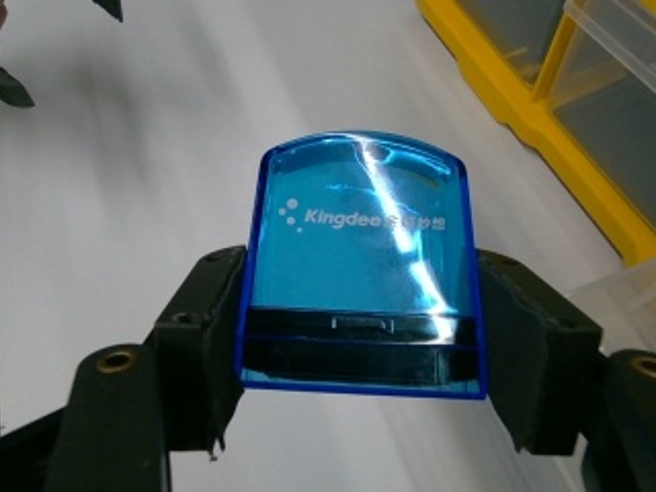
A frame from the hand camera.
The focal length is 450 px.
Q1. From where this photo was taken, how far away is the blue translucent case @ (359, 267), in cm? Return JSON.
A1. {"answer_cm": 9}

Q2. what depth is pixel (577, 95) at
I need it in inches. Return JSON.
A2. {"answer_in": 9}

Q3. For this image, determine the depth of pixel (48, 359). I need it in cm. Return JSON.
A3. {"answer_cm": 26}

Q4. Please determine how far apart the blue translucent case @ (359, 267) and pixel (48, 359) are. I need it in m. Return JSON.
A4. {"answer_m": 0.25}

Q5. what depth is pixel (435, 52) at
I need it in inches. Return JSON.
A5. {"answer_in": 13}

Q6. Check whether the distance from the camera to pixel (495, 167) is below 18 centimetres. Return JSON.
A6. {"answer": false}

